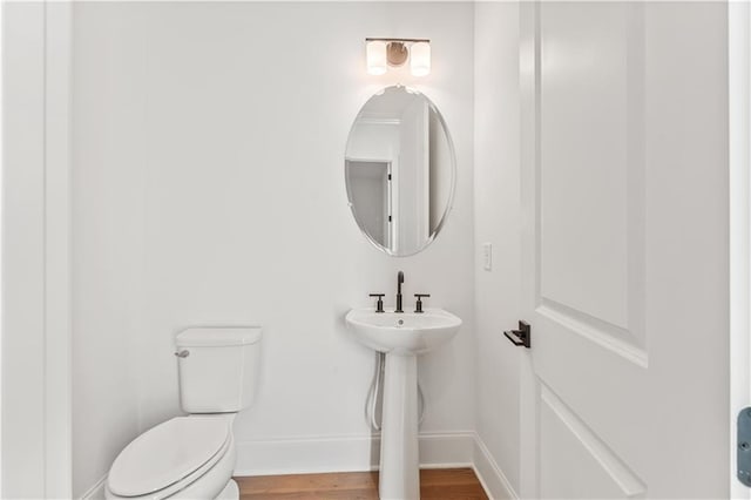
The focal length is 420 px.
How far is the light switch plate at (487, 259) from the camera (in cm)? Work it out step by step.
Opposite edges: (487, 243), (487, 271)
True size ~ 12.4 cm
Apparent size = 271 - 243 = 28 px
Depth = focal length * true size / apparent size = 420 * 12.4 / 28 = 186.0 cm
